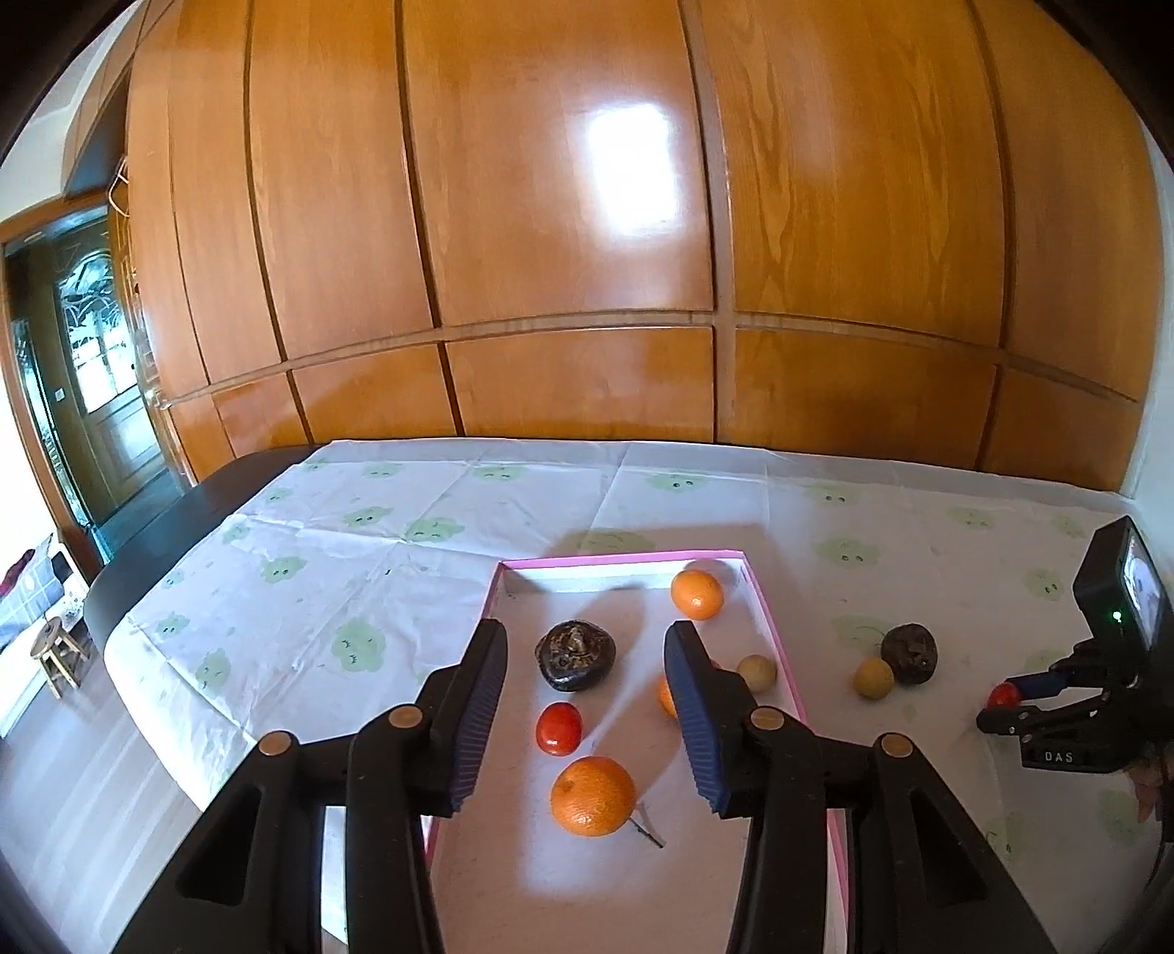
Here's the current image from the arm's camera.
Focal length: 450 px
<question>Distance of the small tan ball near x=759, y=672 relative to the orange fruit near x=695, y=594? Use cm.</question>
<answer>7.2 centimetres</answer>
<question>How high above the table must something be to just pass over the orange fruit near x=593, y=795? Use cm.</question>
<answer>4.2 centimetres</answer>
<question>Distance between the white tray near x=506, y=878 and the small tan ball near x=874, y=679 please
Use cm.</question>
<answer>23.7 centimetres</answer>
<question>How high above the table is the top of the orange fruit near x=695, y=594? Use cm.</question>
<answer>3.4 centimetres</answer>
